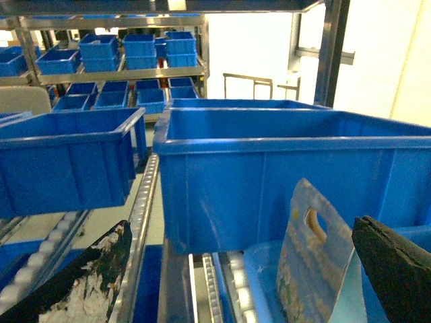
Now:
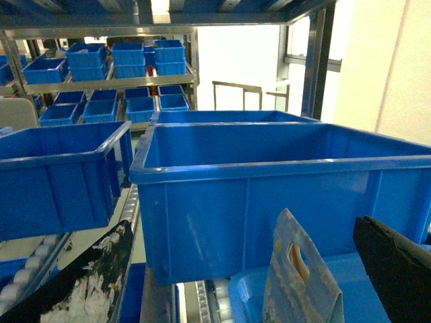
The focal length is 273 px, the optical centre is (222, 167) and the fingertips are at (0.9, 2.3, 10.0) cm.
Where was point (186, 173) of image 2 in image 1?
[206, 145]
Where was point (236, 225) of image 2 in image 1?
[252, 198]
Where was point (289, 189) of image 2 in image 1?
[304, 164]
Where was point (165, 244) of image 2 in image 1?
[184, 215]
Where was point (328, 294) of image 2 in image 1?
[346, 246]
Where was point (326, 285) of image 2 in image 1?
[344, 238]
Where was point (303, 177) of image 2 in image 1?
[318, 153]
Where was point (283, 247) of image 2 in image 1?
[300, 214]
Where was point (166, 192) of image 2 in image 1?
[186, 163]
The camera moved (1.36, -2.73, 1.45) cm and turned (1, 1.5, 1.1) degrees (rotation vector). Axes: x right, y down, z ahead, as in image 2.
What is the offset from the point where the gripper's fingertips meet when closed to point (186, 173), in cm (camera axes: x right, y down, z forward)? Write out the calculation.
In image 1: (206, 145)
Lens distortion: small
With the camera's turn undone = (206, 145) rotated by (-1, -1.5, -1.1) degrees = (198, 150)
Parallax in y = 150 − 173 = -23 px
Pixels from centre = 150 − 167 = -17 px
Depth = (focal length × move down − pixels from centre × move ahead) / parallax = (273 × (-2.73) − (-17) × 1.45) / (-23) = (-745.29 − (-24.65)) / (-23) = -720.64 / (-23) = 31.3 cm
Right of the camera = (x − centre x) × depth / focal length = (186 − 222) × 31.3 / 273 = -4.1 cm
Down from the camera = (y − centre y) × depth / focal length = (173 − 167) × 31.3 / 273 = 0.7 cm
Offset = (right, down, depth) − fingertips = (-4.1, 0.7, 31.3) − (0.9, 2.3, 10.0) = (-5.0, -1.6, 21.3) cm
Would closing now pinch that exact spot? no
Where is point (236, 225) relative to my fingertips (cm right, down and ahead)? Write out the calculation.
In image 1: (252, 198)
Lens distortion: small
With the camera's turn undone = (252, 198) rotated by (-1, -1.5, -1.1) degrees = (245, 202)
Parallax in y = 202 − 225 = -23 px
Pixels from centre = 202 − 167 = 35 px
Depth = (focal length × move down − pixels from centre × move ahead) / parallax = (273 × (-2.73) − 35 × 1.45) / (-23) = (-745.29 − 50.75) / (-23) = -796.04 / (-23) = 34.6 cm
Right of the camera ≈ 1.8 cm
Down from the camera ≈ 7.5 cm
Offset = (right, down, depth) − fingertips = (1.8, 7.5, 34.6) − (0.9, 2.3, 10.0) = (0.9, 5.2, 24.6) cm
Would closing now pinch that exact spot? no
